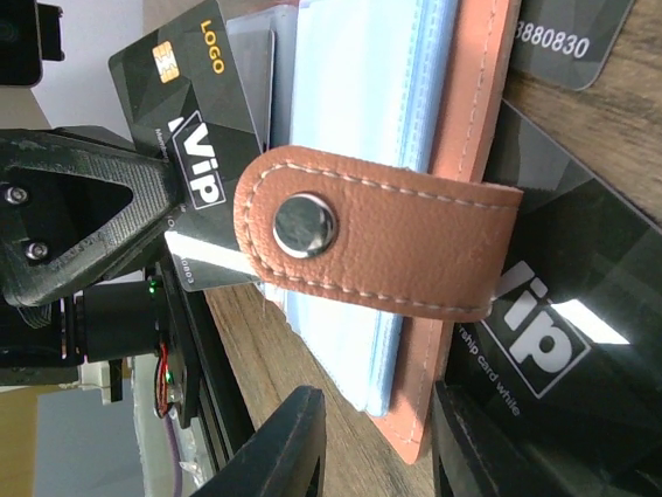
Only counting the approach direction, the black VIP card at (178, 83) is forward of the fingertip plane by 8.0cm.
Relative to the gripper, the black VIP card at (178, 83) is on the left.
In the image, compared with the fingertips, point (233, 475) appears lower.
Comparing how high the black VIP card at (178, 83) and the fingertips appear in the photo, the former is higher.
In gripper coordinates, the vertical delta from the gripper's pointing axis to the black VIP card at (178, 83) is 5.8cm up.
